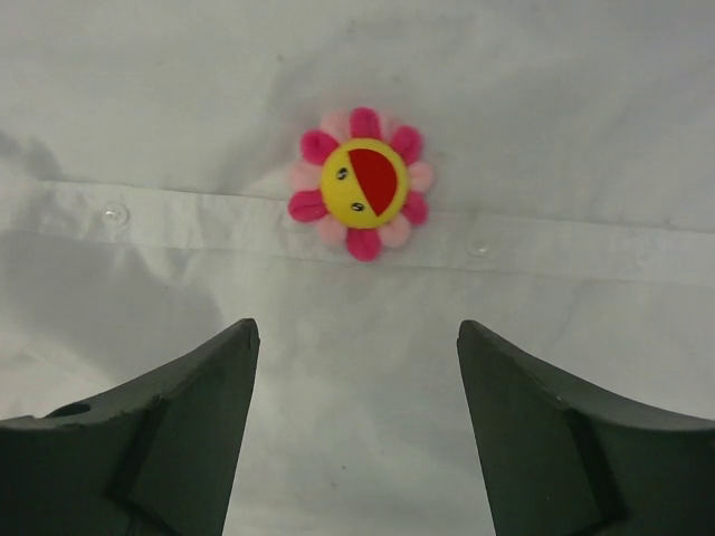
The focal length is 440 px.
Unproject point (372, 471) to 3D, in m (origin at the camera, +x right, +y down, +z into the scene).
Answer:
(0.006, 0.104, 0.228)

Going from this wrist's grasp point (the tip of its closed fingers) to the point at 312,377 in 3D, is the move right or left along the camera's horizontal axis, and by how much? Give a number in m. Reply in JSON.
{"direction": "left", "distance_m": 0.024}

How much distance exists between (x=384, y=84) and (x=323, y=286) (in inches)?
3.89

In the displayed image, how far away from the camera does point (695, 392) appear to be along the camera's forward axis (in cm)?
22.6

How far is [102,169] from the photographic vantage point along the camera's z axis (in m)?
0.20

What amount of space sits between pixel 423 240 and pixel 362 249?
3.1 cm

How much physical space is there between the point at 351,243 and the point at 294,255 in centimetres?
2.9

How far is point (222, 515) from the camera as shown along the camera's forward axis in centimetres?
11.4

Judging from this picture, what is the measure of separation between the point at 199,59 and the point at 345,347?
0.497 ft

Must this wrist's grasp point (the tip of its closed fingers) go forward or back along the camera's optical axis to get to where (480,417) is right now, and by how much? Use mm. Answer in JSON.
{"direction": "back", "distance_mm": 24}

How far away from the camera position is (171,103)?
0.650 feet

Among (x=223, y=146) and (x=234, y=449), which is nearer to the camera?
(x=234, y=449)

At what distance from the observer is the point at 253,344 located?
0.474 feet

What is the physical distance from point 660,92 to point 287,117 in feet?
0.57

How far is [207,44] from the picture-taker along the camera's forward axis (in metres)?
0.20

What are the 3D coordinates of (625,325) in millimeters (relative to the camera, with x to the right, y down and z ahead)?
(134, 27, 221)

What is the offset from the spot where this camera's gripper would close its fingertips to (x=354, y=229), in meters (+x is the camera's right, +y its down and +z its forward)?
(-0.002, -0.039, 0.052)

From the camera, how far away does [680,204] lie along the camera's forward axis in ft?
0.70

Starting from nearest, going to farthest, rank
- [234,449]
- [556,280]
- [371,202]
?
[234,449]
[371,202]
[556,280]

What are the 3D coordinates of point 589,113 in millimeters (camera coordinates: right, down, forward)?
(107, -75, 204)

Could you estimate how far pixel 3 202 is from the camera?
0.20m

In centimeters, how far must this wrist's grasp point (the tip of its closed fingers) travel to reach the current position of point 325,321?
7.2

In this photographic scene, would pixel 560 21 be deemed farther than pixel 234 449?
Yes

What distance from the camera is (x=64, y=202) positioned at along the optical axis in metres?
0.20

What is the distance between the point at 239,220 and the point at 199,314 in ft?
0.17

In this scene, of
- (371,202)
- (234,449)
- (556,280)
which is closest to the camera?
(234,449)
